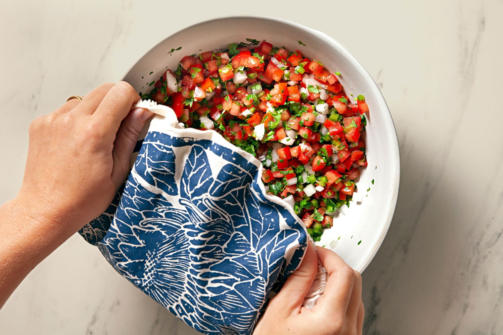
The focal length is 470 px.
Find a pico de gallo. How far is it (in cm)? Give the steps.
Position in the image: (275, 121)
Opposite edges: (185, 57), (356, 185)
Size in pixels = sqrt((356 - 185)^2 + (185 - 57)^2) = 214 px
True size: about 19.7 cm
Distance = focal length * true size / size in pixels = 470 * 19.7 / 214 = 43.3 cm
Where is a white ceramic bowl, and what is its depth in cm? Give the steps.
Position in the image: (352, 80)
Opposite edges: (207, 20), (394, 203)
Size in pixels = sqrt((394 - 207)^2 + (203 - 20)^2) = 262 px
True size: about 22.3 cm
Distance = focal length * true size / size in pixels = 470 * 22.3 / 262 = 40.0 cm
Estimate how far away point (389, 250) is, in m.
0.483
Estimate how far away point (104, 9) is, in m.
0.484
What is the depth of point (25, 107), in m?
0.493
